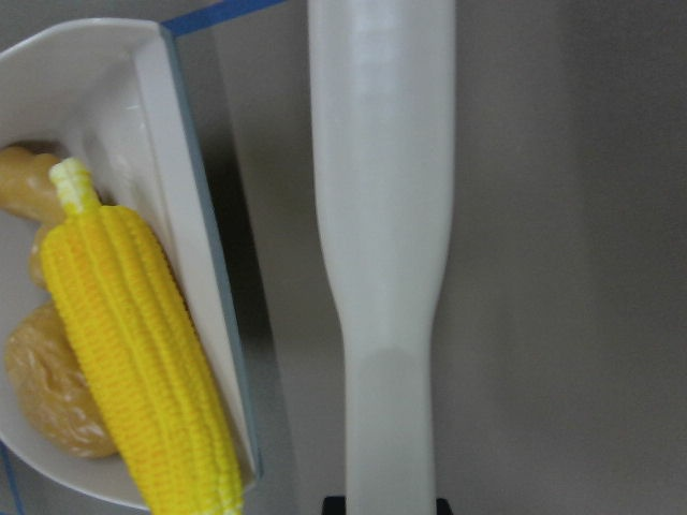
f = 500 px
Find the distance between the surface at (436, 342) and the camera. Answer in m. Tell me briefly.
From the lens, the surface at (436, 342) is about 0.262 m away.
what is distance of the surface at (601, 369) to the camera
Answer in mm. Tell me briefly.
The z-distance from the camera to the surface at (601, 369) is 230 mm.
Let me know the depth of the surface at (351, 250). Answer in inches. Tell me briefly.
From the viewpoint of this photo, the surface at (351, 250) is 4.6 in away.
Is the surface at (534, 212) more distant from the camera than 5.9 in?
Yes.
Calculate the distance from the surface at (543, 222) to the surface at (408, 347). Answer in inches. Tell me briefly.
The surface at (408, 347) lies at a distance from the surface at (543, 222) of about 5.4 in.
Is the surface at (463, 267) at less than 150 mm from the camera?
No.
